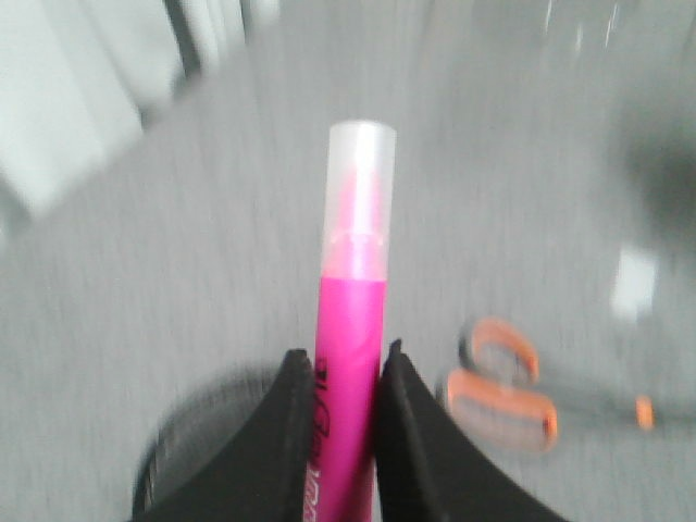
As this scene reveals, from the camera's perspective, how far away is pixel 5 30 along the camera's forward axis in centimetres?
34.4

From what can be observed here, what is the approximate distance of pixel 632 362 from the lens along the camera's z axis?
36.0 centimetres

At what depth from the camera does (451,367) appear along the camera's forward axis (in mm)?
356

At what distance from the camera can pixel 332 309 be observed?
0.108m

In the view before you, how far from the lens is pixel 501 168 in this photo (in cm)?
50.4

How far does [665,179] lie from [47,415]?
0.526 m

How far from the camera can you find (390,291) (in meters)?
0.400

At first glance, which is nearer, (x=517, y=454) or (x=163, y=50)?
(x=517, y=454)

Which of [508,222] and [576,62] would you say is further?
[576,62]

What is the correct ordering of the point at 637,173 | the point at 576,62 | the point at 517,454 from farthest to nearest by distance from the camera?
the point at 576,62
the point at 637,173
the point at 517,454

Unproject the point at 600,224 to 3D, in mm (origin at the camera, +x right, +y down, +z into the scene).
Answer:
(211, -13, 453)

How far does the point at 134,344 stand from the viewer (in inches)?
14.45

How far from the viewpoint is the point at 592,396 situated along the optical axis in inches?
13.44

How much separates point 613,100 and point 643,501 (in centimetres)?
42.9

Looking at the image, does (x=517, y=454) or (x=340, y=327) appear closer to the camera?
(x=340, y=327)

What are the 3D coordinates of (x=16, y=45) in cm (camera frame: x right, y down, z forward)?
(-21.7, -12.7, 35.4)

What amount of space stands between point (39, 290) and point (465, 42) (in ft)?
1.764

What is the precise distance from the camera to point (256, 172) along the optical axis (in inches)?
19.48

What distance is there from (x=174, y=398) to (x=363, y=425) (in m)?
0.270

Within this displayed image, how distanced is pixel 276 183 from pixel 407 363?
392mm

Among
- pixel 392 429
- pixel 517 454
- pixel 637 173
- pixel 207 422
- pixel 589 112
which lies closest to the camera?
pixel 392 429

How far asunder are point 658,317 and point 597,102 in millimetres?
286

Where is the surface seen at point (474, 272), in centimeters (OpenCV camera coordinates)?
(9.7, 2.5, 41.4)
